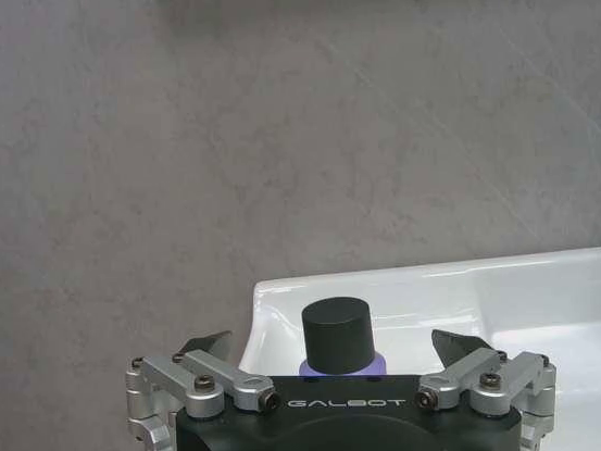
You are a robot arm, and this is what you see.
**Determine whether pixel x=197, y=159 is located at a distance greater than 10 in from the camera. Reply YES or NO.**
YES

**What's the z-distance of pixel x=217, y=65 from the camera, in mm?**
It's roughly 401 mm from the lens.

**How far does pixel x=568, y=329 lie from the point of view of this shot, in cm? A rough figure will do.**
39 cm.

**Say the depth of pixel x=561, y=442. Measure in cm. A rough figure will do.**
Pixel x=561, y=442 sits about 31 cm away.

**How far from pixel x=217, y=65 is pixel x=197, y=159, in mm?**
About 89 mm, straight-line.

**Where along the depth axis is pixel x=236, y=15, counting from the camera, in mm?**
It's roughly 391 mm from the lens.

